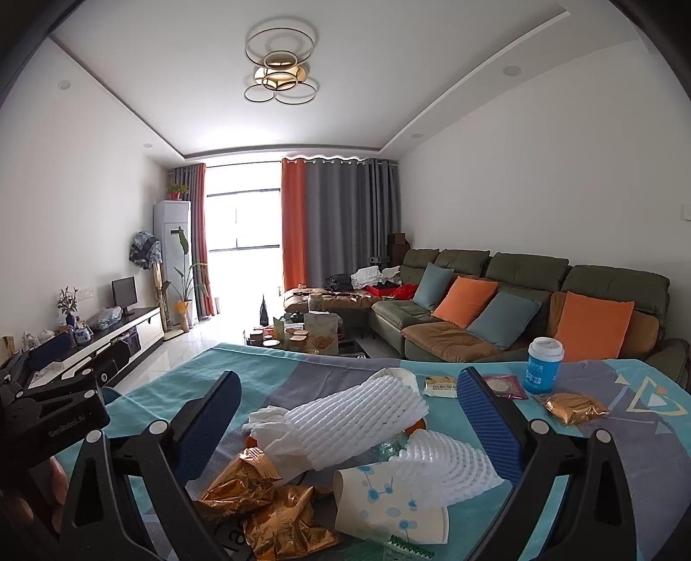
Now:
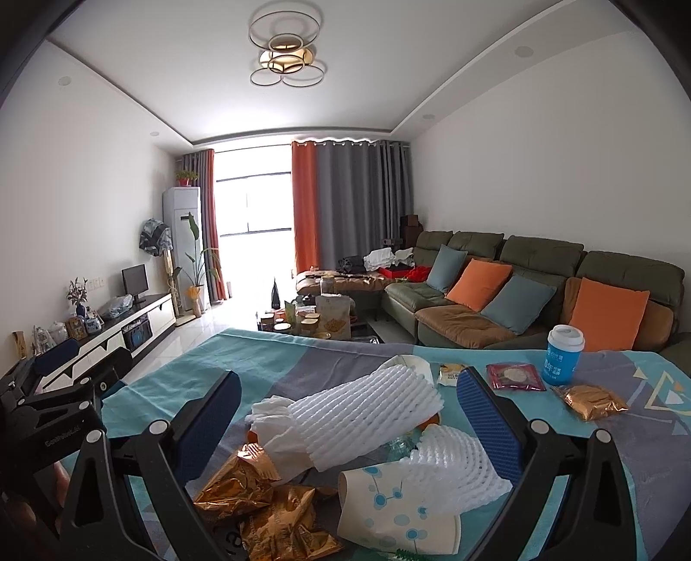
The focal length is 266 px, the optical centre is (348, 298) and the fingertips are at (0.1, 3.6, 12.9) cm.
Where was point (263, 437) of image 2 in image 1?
[262, 442]
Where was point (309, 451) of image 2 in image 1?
[307, 452]
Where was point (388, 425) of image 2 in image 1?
[377, 428]
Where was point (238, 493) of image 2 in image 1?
[240, 493]
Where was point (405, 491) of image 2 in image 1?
[395, 486]
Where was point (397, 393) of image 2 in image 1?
[386, 400]
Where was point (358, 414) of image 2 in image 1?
[350, 418]
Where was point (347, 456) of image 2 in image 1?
[341, 456]
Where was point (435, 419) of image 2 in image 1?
[420, 424]
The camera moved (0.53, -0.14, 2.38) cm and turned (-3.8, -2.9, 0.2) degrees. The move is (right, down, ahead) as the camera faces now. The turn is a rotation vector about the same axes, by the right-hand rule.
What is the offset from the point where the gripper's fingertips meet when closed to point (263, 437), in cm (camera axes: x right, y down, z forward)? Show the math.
Match in image 1: (262, 442)
Lens distortion: too large to triangulate
Estimated depth ≈ 19.9 cm
Right of the camera ≈ -7.3 cm
Down from the camera ≈ 12.0 cm
From the fingertips = (right, down, depth) - fingertips = (-7.3, 12.0, 19.9) - (0.1, 3.6, 12.9) = (-7.4, 8.4, 7.0) cm
Would the fingertips close on that exact spot? no
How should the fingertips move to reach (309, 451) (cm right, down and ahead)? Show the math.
Match in image 1: (307, 452)
Lens distortion: large, but it mostly cancels out here
Without the rotation = (307, 452) rotated by (3.8, 2.9, -0.2) degrees = (322, 429)
Disparity in y = 429 - 451 = -22 px
Pixels from centre = 429 - 298 = 131 px
Depth = (focal length · move down - pixels from centre · move ahead) / disparity = (266 · (-0.14) - 131 · 2.38) / (-22) = (-37.24 - 311.78) / (-22) = -349.02 / (-22) = 15.9 cm
Right of the camera ≈ -2.6 cm
Down from the camera ≈ 10.4 cm
From the fingertips = (right, down, depth) - fingertips = (-2.6, 10.4, 15.9) - (0.1, 3.6, 12.9) = (-2.7, 6.8, 3.0) cm
Would the fingertips close on that exact spot? no
